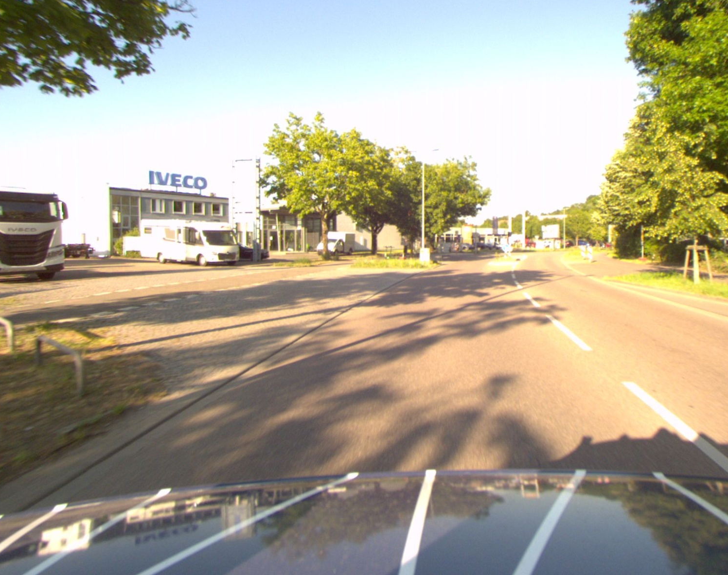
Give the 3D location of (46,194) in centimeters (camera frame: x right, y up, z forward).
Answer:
(-1151, 355, 1824)

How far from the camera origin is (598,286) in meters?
16.5

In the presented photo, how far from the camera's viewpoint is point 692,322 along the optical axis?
8713 millimetres

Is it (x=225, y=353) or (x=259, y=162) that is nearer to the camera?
(x=225, y=353)

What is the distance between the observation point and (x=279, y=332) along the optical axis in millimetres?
8972

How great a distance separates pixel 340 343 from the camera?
7849 millimetres

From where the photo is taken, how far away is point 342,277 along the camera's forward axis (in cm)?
2116

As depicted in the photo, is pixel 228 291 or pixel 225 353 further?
pixel 228 291

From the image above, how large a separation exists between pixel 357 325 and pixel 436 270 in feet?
62.1

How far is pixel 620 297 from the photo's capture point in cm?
1298

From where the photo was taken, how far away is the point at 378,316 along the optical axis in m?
10.5

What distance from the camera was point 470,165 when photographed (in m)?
59.6

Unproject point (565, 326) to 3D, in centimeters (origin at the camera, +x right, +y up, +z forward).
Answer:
(404, -78, 838)

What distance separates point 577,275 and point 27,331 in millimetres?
21981

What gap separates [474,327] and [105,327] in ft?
23.7

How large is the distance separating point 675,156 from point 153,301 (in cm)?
1606

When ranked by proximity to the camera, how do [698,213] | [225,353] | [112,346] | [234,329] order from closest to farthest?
[225,353], [112,346], [234,329], [698,213]

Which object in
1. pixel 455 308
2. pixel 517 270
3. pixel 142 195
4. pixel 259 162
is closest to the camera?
pixel 455 308

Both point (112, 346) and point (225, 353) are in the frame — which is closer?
point (225, 353)

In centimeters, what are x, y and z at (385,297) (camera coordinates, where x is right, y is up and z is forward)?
(81, -29, 1434)

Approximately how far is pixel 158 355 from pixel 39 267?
45.1ft

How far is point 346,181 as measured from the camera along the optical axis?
106 feet

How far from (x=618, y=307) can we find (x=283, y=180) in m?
31.3
